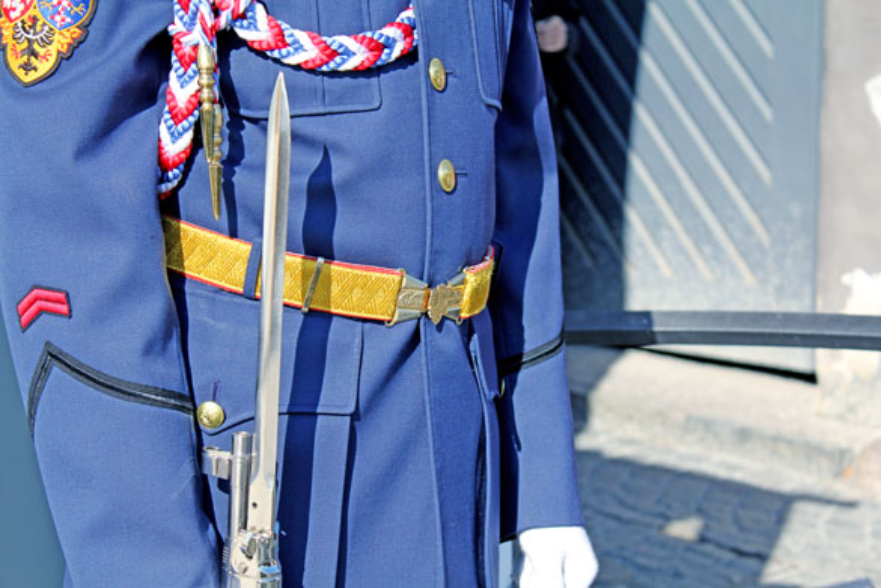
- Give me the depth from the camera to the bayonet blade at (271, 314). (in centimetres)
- ~131.0 centimetres.
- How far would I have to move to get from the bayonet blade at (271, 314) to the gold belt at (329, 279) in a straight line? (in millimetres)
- ~106 millimetres.
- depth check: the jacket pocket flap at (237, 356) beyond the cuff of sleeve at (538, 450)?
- Nope.
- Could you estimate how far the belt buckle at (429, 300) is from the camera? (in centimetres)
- ~145.5 centimetres.
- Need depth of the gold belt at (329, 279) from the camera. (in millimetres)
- ~1406 millimetres.
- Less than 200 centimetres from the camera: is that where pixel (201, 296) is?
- Yep.
